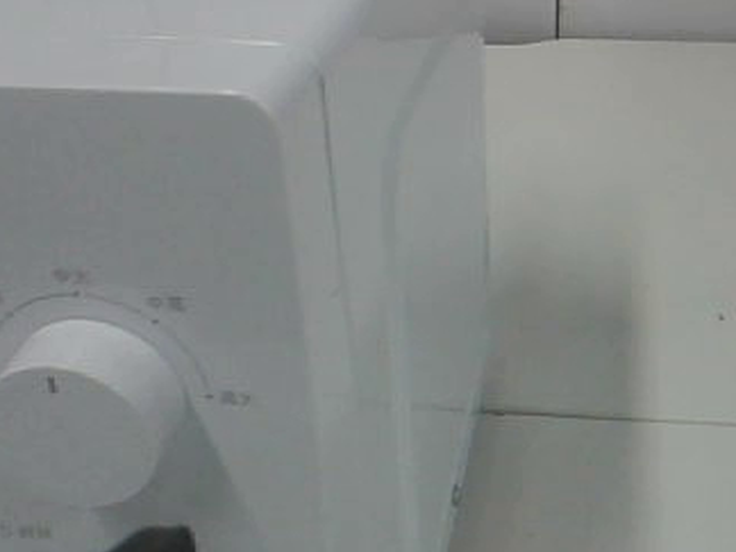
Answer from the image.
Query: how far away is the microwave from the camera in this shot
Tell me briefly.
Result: The depth is 223 mm.
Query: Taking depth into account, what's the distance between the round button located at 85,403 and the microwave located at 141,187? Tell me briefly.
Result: Around 45 mm.
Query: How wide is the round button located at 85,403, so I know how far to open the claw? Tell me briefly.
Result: Just about 35 mm.
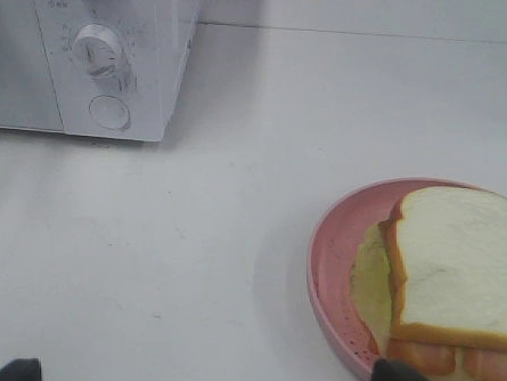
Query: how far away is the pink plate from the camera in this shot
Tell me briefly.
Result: The depth is 453 mm.
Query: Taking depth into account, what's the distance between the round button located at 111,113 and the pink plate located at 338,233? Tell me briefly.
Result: Around 224 mm.
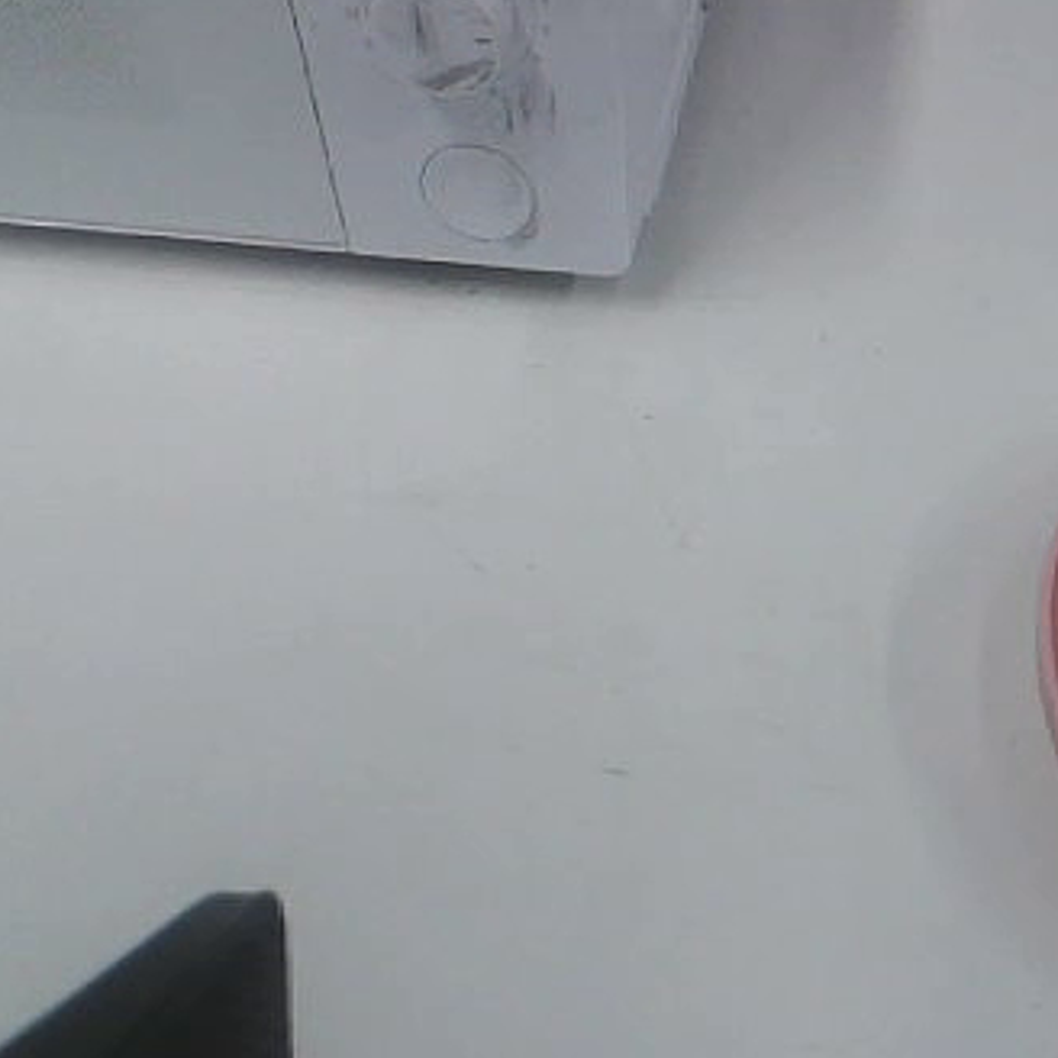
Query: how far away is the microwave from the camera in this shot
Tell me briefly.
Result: The depth is 471 mm.
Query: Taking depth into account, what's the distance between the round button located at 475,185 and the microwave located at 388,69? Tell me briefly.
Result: Around 44 mm.
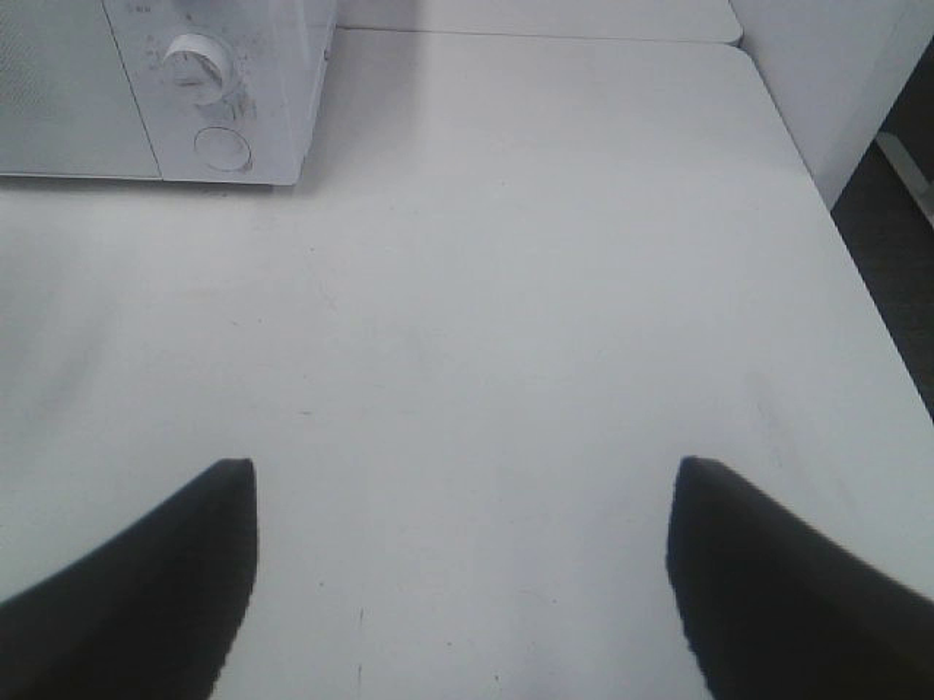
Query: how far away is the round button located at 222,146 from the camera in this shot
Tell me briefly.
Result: The depth is 486 mm.
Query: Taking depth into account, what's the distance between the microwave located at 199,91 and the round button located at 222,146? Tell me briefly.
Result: Around 54 mm.
